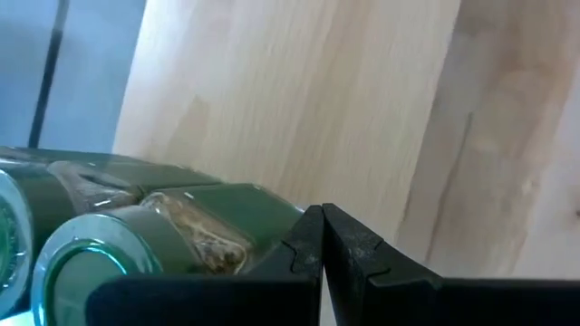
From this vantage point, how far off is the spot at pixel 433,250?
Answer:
0.181 m
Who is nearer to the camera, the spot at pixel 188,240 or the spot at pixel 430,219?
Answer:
the spot at pixel 188,240
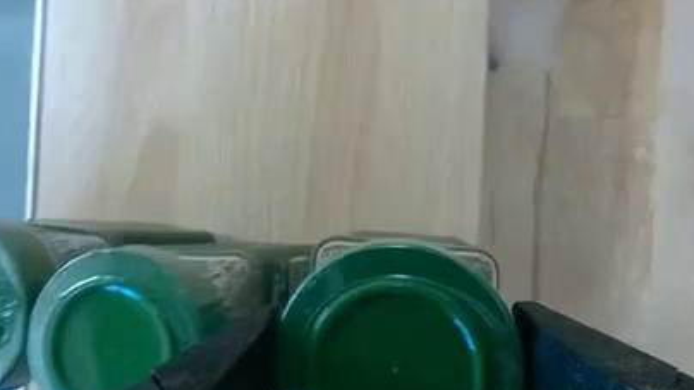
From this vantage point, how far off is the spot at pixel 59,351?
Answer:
0.117 m
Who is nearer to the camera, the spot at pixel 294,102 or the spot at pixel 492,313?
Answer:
the spot at pixel 492,313
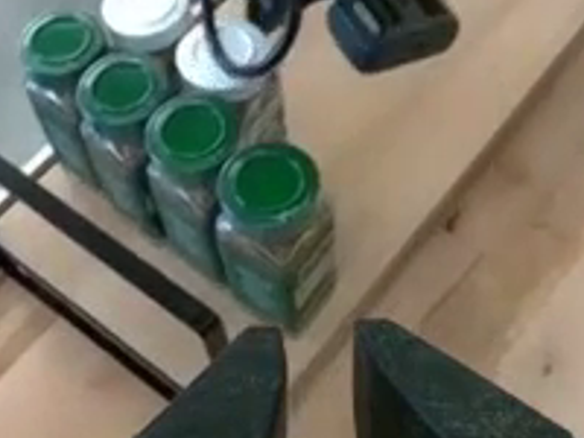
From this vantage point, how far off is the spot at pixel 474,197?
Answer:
0.575 m
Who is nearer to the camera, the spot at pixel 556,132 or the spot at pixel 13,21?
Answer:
the spot at pixel 556,132
